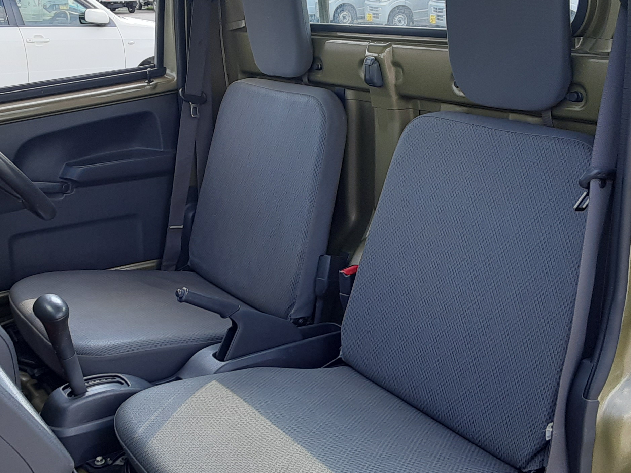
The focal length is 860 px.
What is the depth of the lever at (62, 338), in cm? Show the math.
Endpoints: (41, 295), (86, 392)
Real size ≈ 16.4 cm
Size in the image = √((86 - 41)² + (392 - 295)²) = 107 px
Depth = focal length · real size / size in the image = 860 · 16.4 / 107 = 131.8 cm
